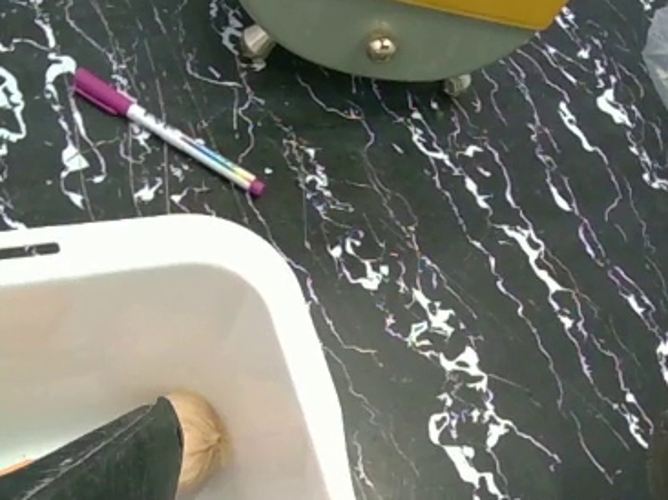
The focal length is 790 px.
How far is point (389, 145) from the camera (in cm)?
58.1
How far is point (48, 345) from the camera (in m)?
0.340
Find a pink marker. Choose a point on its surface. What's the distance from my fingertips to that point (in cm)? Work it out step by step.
Where the fingertips would meet: pixel (409, 424), depth ≈ 14.9 cm
Pink marker: pixel (93, 88), depth ≈ 50.5 cm
Forward = object depth − fingertip depth = 50.5 − 14.9 = 35.6 cm
Right of the fingertips ≈ -20.8 cm
Down from the fingertips ≈ -17.1 cm
Distance = √(forward² + right² + down²) = √(35.6² + (-20.8)² + (-17.1)²) = 44.6 cm
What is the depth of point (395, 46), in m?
0.547
